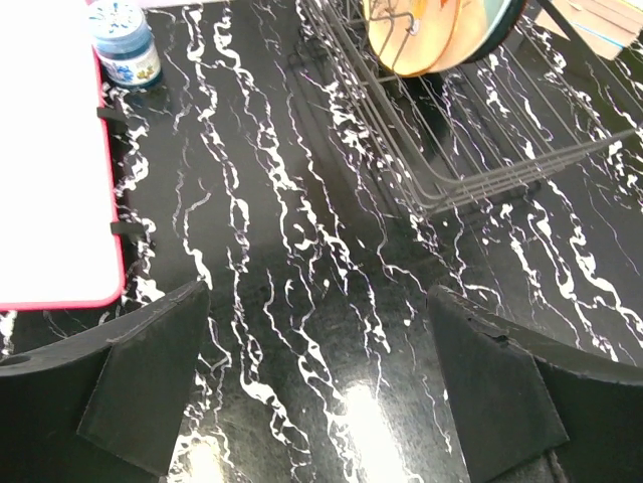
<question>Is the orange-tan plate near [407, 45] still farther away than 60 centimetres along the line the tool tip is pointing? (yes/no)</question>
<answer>No</answer>
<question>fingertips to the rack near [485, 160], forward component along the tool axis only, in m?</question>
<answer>0.316 metres</answer>
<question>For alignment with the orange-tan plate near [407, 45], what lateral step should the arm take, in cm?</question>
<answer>10.3 centimetres to the right</answer>
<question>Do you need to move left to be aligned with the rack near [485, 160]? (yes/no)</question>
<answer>No</answer>
